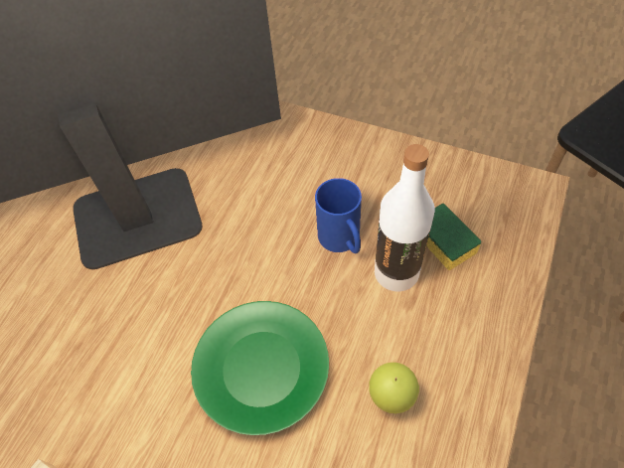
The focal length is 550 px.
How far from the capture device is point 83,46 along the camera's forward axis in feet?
2.341

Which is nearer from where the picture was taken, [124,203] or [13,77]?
[13,77]

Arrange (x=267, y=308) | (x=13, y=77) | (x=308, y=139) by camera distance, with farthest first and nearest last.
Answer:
(x=308, y=139)
(x=267, y=308)
(x=13, y=77)

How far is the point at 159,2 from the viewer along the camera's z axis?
0.703 m

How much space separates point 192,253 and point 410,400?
0.452 metres

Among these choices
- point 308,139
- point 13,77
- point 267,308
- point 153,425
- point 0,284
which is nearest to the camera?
point 13,77

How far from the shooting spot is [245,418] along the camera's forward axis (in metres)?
0.797

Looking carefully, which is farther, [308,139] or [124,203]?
[308,139]

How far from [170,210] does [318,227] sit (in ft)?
0.941

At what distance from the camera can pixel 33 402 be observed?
2.748ft

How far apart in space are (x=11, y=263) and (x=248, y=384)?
1.625ft

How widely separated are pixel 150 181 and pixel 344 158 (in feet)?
1.238

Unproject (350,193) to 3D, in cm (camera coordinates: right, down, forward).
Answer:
(6.4, -6.9, 92.2)

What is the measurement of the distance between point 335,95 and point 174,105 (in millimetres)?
1386

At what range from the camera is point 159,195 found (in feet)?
3.392

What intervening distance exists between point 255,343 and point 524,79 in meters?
1.755

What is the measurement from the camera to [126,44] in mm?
733

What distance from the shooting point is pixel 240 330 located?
2.881 feet

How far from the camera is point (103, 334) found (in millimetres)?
894

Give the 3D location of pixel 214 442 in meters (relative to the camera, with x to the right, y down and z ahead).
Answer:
(-0.142, 0.302, 0.793)

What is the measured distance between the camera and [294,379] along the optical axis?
2.739ft

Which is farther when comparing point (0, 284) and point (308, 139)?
point (308, 139)

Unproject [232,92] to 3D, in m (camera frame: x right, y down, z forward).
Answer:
(-0.126, -0.222, 0.861)
